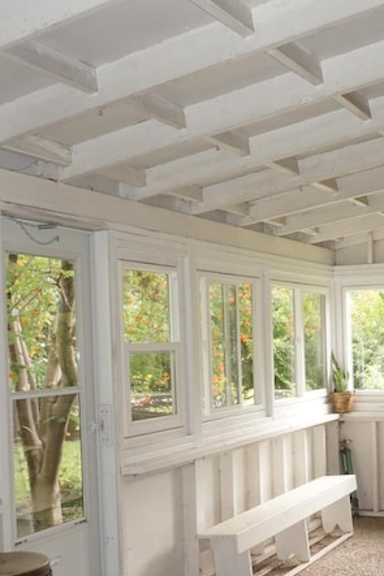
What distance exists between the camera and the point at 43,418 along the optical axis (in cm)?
420

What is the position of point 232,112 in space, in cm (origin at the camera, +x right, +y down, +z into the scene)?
(18, -78, 384)

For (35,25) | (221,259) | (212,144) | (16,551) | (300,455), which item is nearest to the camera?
(35,25)

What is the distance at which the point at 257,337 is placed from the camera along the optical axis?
623 centimetres

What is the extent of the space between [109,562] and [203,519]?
1.08 meters

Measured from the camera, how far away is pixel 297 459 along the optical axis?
6.81 meters

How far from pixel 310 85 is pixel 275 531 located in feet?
9.67

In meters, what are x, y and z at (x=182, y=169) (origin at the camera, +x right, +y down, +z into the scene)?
(-0.05, -0.65, 4.74)

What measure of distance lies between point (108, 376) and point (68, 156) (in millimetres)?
1159

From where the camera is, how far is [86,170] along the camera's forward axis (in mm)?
4188

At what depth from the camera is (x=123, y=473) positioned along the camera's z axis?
4.52 m

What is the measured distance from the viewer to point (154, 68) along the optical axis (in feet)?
10.6

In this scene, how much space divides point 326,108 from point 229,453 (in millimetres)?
2541

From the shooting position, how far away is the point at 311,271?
722 cm

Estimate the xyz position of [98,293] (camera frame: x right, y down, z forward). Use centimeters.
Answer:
(-50, 3, 459)

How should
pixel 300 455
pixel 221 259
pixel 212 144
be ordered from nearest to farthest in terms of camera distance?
pixel 212 144 < pixel 221 259 < pixel 300 455

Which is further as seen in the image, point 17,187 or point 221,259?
point 221,259

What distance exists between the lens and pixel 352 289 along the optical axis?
763 cm

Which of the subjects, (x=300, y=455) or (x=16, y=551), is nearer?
(x=16, y=551)

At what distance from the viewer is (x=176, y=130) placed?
395cm

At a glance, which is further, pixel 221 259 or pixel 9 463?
pixel 221 259

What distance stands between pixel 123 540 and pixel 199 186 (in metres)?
2.11

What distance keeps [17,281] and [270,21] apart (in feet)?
5.93
